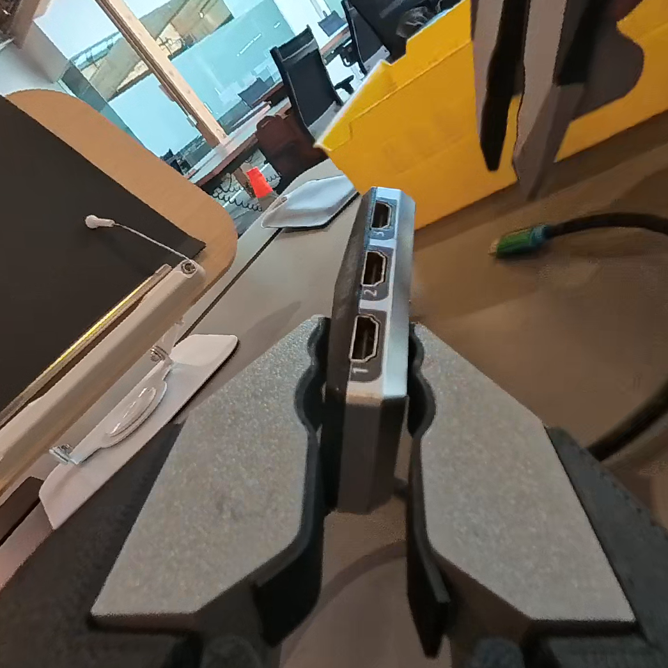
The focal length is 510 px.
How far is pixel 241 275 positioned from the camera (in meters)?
0.709

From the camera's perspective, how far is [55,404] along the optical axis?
360 mm

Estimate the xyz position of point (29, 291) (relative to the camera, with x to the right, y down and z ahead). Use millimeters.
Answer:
(-226, -29, 407)

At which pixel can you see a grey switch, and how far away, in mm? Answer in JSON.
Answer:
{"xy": [371, 303], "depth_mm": 121}

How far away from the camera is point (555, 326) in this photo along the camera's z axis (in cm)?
24.1

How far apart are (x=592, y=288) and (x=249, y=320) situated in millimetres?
367

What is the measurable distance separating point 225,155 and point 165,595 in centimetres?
327.8

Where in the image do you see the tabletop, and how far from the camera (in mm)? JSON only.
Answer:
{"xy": [616, 357], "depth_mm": 204}

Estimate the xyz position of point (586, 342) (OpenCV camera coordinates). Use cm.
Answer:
(11.2, 0.4, 22.0)

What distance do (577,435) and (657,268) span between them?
96 millimetres

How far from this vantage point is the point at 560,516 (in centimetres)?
7.3

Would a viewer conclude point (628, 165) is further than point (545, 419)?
Yes

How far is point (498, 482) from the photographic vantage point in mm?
79

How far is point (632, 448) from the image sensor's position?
168 mm

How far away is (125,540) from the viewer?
0.240ft

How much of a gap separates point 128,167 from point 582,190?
1.209 feet

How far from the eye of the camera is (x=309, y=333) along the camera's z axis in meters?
0.124
